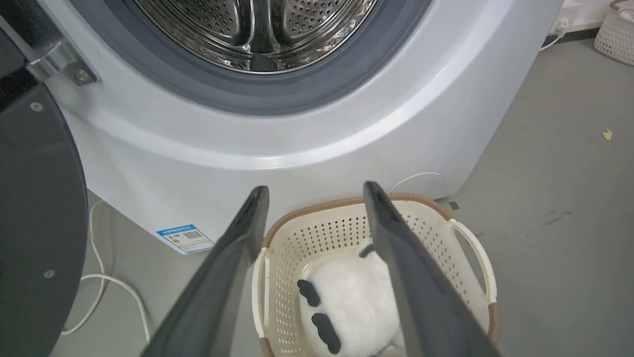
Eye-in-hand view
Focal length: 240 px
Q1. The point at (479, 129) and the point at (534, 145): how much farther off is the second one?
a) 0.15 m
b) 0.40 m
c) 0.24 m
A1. c)

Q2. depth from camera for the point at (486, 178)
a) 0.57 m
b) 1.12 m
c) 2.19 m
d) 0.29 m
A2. a)

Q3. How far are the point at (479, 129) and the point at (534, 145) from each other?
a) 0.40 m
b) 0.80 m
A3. a)

